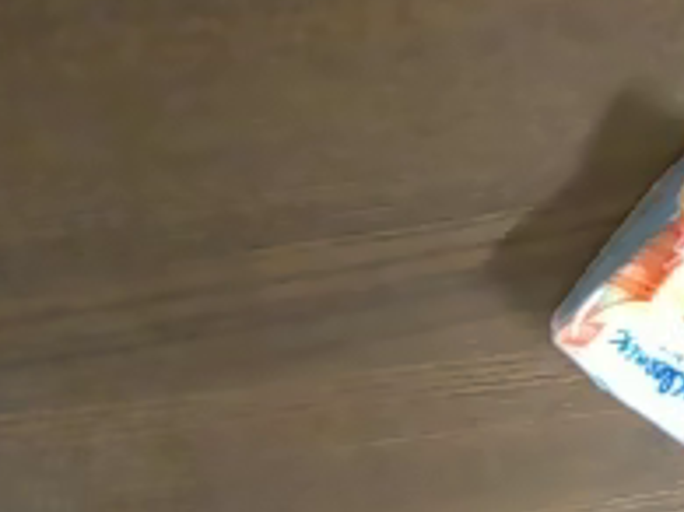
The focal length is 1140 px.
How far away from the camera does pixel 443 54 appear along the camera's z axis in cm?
33.2

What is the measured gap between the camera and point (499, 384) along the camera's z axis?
13.41 inches

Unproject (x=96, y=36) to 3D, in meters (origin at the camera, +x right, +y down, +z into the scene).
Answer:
(-0.064, -0.060, 0.340)

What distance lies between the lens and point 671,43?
1.069 feet

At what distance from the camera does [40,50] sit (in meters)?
0.34

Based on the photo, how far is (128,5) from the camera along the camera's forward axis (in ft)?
1.11

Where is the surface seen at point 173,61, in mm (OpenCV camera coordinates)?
(-44, -54, 339)

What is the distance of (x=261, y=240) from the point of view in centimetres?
34.2

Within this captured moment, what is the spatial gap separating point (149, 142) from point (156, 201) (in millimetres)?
17

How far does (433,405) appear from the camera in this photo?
0.34 m

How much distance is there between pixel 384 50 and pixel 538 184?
0.06 metres

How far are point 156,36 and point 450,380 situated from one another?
0.13 metres

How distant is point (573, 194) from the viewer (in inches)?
13.11

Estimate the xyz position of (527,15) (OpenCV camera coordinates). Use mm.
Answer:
(54, -70, 329)

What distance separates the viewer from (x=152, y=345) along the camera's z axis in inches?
13.70
